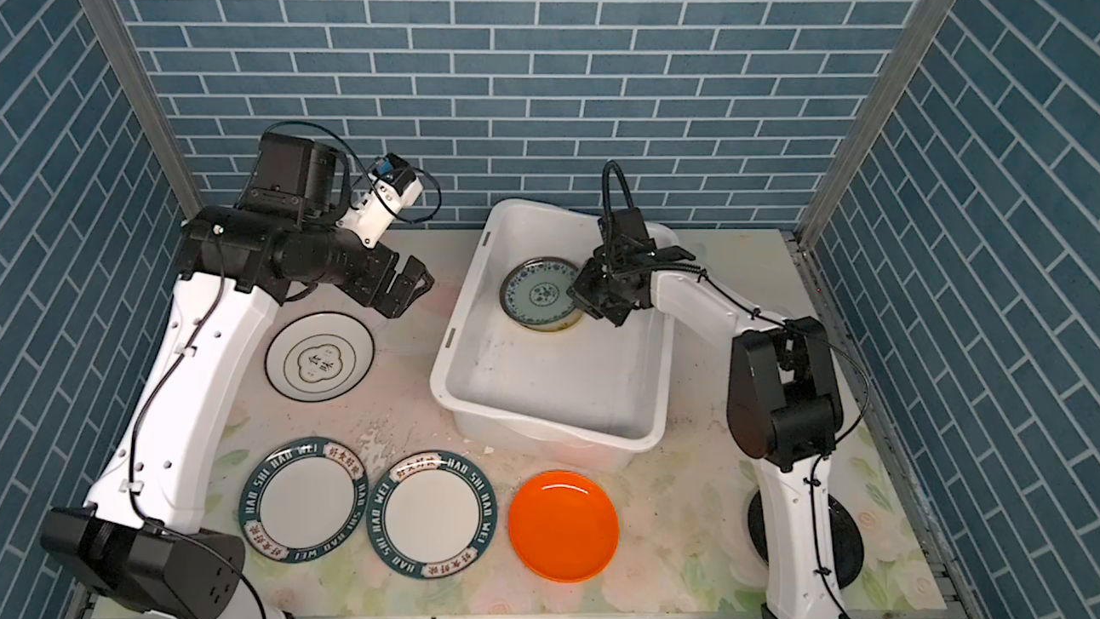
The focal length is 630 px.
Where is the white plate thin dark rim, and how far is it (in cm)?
(322, 355), 104.8 cm
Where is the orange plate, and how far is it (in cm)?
(563, 524), 87.0 cm
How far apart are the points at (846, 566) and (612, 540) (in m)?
0.30
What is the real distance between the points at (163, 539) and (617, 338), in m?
0.79
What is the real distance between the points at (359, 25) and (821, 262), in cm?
97.7
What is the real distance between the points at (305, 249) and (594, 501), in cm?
58.5
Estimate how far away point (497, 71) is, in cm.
100.6
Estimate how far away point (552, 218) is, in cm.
108.9
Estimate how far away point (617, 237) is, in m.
0.85
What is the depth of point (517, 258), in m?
1.15
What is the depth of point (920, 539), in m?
0.88
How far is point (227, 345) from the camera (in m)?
0.45
